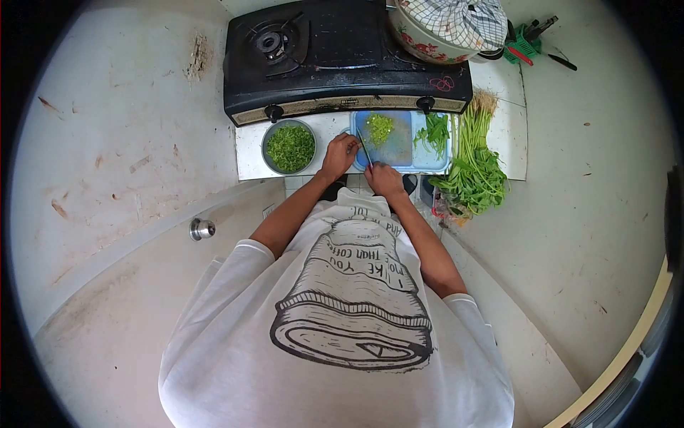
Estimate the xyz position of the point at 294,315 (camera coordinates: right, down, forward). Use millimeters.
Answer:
(-54, 96, 207)

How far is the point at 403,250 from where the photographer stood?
0.42 meters

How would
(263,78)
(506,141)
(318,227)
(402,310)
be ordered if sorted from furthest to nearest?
(506,141) → (263,78) → (318,227) → (402,310)

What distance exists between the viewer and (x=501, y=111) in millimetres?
582

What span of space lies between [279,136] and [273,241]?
1.152ft

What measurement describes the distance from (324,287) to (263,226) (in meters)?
0.20

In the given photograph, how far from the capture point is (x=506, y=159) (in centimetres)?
64.1

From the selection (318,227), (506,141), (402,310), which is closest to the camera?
(402,310)

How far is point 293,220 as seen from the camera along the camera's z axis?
0.43m

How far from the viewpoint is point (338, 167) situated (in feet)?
1.78

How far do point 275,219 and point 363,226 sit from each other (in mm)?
166

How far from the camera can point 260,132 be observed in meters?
0.62

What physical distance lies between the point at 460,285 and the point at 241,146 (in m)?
0.72

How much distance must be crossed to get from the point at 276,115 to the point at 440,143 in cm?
49.7

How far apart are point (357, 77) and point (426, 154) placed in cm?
31.9

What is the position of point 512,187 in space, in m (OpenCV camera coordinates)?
(0.706, -0.147, 0.732)

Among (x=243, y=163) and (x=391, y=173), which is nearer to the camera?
(x=391, y=173)

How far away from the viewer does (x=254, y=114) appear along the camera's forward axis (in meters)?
0.53

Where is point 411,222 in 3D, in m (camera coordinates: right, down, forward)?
(0.146, 0.001, 0.480)

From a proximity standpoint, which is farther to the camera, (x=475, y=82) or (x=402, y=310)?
(x=475, y=82)

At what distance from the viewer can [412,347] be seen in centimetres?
20.7

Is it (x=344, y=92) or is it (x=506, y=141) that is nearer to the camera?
(x=344, y=92)

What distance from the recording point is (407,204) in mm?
505
